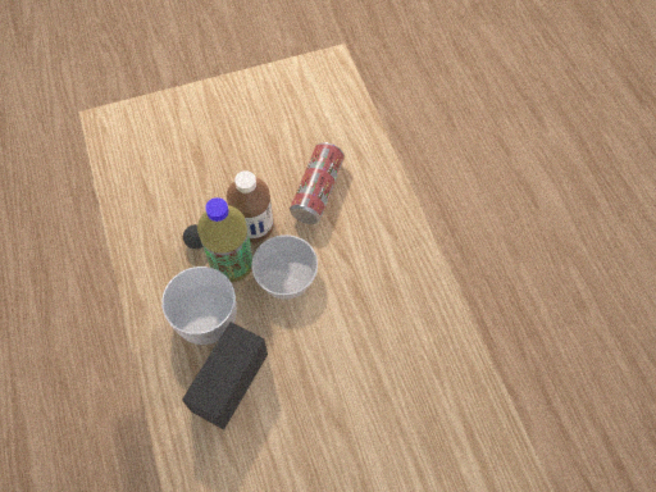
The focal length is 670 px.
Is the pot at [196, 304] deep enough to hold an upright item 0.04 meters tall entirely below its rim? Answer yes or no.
Yes
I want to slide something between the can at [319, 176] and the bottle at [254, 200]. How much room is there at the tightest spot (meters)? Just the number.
0.03
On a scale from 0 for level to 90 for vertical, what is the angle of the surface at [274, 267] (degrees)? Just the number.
0
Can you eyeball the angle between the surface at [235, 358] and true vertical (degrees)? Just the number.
90
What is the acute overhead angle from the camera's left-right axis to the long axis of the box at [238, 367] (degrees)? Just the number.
63
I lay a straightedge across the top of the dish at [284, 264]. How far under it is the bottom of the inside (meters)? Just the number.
0.03
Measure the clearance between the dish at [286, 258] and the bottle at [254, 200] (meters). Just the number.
0.02
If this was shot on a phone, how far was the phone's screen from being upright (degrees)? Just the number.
63
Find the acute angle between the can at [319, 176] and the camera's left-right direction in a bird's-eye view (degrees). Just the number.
72
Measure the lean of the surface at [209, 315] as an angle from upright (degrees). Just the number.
90
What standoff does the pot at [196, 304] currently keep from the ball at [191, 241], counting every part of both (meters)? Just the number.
0.06
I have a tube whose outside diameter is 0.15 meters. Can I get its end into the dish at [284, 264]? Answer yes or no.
No
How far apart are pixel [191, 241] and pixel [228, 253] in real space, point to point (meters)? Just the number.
0.11
